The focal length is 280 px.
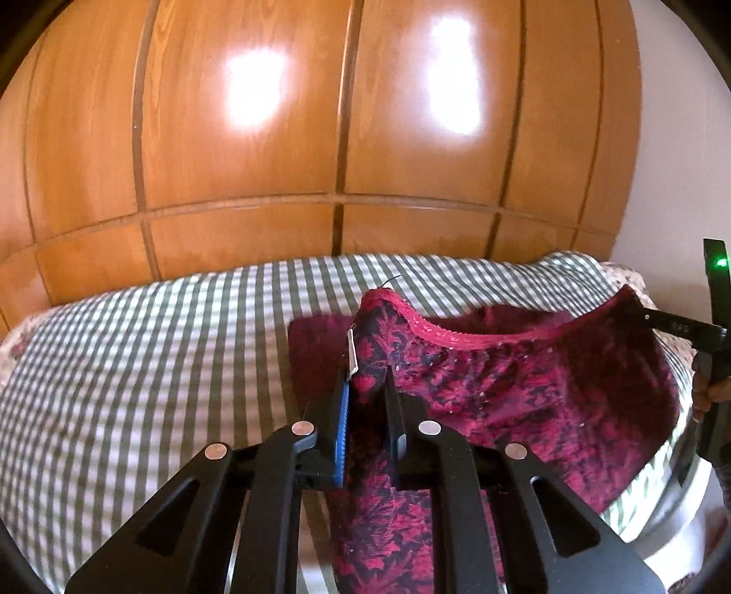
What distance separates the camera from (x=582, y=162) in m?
0.588

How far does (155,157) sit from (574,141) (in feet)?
3.403

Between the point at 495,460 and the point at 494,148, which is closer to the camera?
the point at 495,460

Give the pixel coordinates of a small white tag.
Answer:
(352, 361)

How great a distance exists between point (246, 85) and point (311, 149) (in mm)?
179

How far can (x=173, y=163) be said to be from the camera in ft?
1.226

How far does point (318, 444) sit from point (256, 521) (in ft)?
0.104

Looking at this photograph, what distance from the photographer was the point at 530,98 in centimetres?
45.2

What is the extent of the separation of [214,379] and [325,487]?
0.962 feet

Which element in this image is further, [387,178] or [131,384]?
[387,178]

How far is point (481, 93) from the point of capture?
437mm

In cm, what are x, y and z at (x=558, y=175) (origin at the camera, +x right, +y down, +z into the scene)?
(56.0, -37.9, 59.9)

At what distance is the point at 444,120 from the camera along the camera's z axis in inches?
18.32

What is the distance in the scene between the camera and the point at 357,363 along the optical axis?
115 millimetres

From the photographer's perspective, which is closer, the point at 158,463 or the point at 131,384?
the point at 158,463

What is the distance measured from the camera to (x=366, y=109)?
424mm

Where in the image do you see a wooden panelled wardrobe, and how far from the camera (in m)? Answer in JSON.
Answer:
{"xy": [320, 137], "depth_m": 0.437}

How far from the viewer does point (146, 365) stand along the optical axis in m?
0.292

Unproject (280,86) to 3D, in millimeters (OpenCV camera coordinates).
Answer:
(-146, -384, 360)
